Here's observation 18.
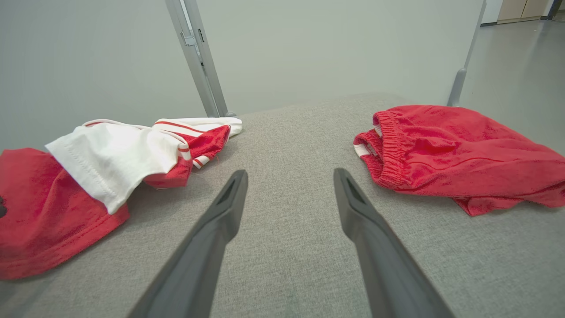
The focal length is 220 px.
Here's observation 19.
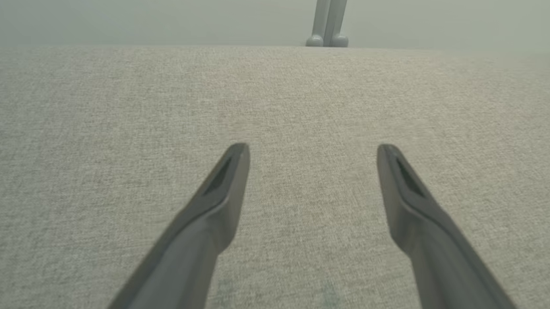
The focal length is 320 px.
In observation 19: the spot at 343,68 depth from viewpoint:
28.6 cm
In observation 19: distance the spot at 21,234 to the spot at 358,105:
21.1 cm
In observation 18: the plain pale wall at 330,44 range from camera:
65.7 cm
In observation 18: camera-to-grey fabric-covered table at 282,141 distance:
30.8 cm
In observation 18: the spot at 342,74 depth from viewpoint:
72.0 cm
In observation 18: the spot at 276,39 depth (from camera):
62.0 cm
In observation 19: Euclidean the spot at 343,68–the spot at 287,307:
21.4 cm
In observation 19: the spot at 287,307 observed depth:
13.6 cm
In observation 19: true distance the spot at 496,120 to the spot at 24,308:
30.8 cm
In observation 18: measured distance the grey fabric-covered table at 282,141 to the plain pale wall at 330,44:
50.2 cm
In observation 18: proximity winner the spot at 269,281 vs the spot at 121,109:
The spot at 269,281
